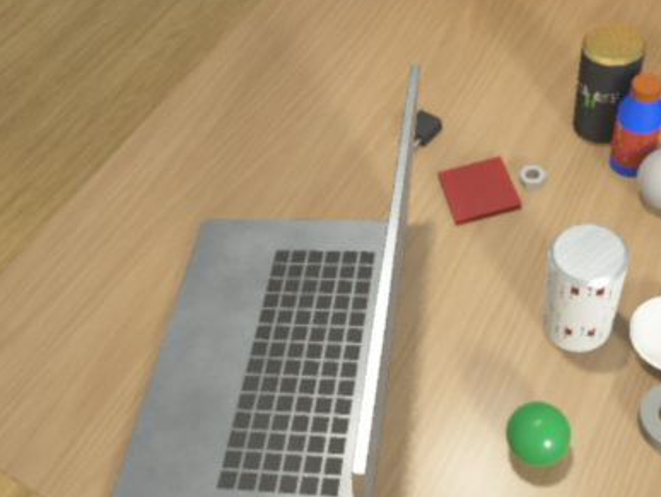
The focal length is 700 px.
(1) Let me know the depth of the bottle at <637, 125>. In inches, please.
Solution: 27.3 inches.
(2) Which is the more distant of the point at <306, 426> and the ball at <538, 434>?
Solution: The point at <306, 426>.
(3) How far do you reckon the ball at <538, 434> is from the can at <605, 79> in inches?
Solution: 15.2 inches.
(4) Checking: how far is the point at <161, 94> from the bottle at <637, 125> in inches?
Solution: 75.1 inches.
